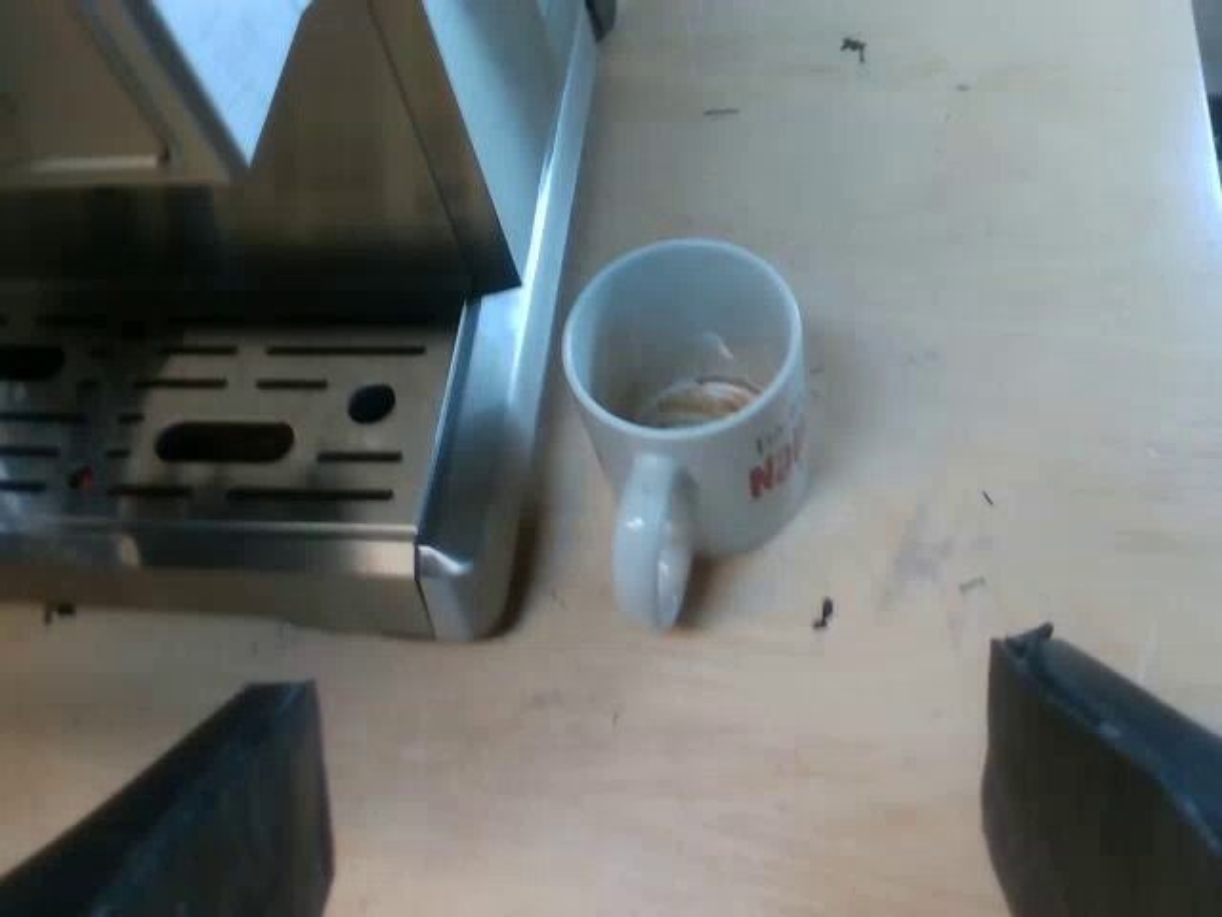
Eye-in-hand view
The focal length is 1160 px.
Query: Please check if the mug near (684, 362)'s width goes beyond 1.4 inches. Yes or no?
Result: yes
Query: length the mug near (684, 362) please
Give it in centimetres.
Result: 12.1 centimetres
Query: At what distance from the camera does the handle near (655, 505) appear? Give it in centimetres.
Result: 38.2 centimetres
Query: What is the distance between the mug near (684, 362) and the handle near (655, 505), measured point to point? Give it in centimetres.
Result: 9.6 centimetres
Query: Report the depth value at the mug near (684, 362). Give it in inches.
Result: 18.1 inches
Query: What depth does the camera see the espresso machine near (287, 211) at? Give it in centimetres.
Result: 44.4 centimetres
